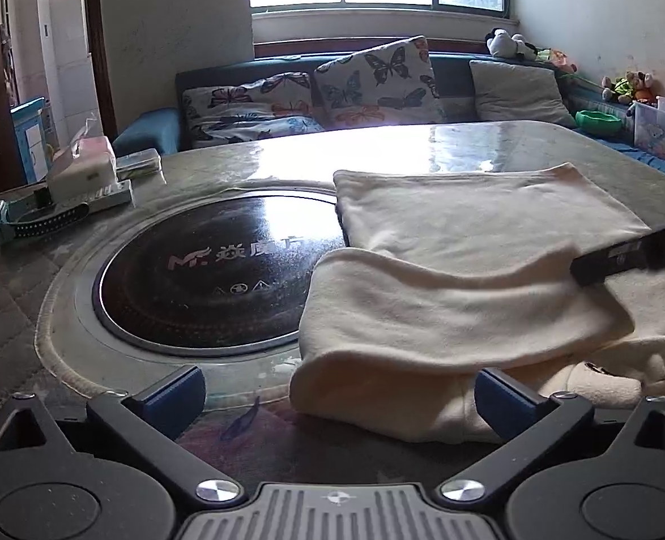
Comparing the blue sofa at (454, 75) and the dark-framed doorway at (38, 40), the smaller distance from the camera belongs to the blue sofa.
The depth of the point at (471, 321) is 0.21 m.
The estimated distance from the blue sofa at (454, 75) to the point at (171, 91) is 1.47 m.
